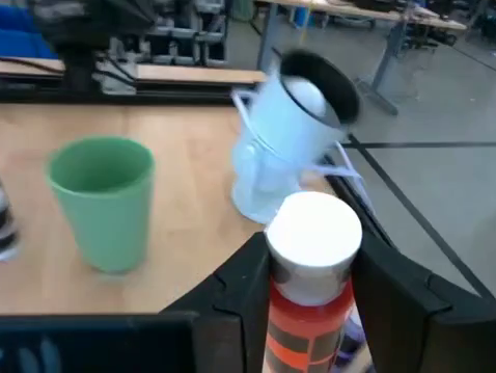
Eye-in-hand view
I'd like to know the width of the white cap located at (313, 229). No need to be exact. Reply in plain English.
Edge to edge, the white cap located at (313, 229) spans 25 mm.

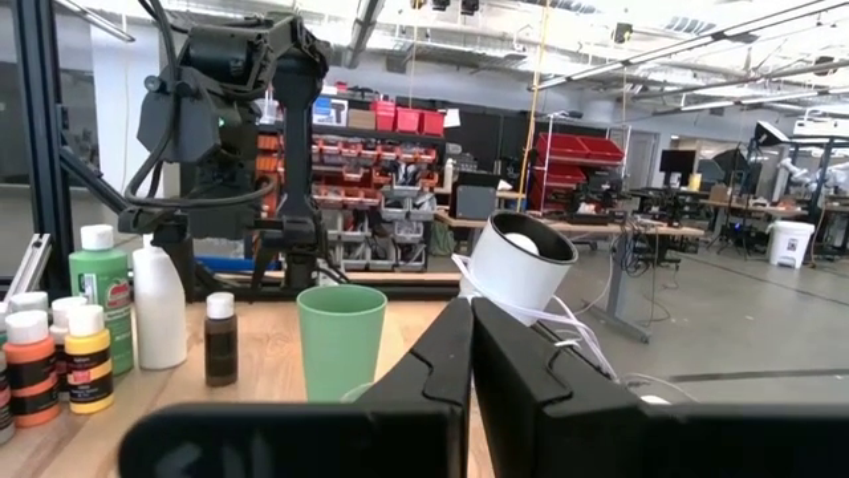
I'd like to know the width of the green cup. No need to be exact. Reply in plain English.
Edge to edge, the green cup spans 72 mm.

